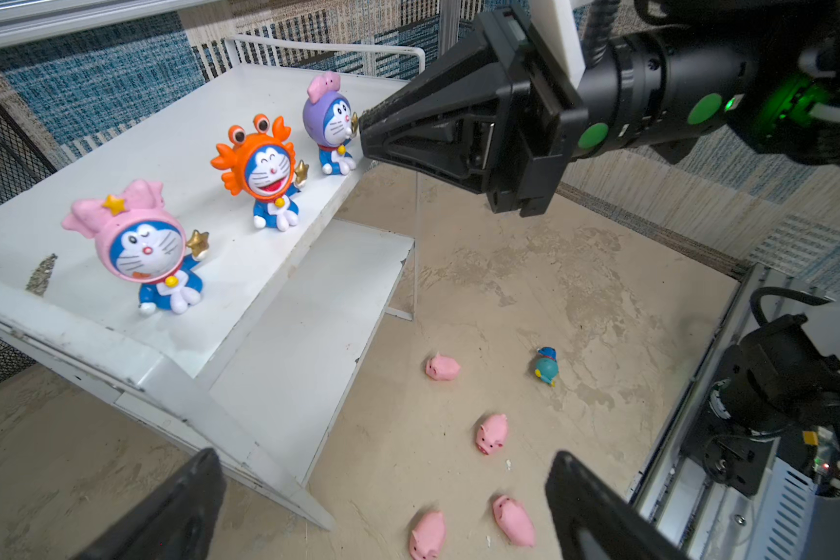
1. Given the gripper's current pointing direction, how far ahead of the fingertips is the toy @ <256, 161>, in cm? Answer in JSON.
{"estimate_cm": 9.7}
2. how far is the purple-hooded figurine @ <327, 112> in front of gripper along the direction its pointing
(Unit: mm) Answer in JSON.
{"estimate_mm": 137}
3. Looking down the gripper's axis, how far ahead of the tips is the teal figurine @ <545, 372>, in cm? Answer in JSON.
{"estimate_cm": 28.8}
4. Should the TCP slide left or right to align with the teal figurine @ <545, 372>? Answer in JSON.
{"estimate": "right"}
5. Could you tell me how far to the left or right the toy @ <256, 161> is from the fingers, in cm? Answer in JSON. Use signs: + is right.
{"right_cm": -5.8}
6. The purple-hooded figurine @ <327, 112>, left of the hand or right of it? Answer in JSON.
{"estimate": "left"}
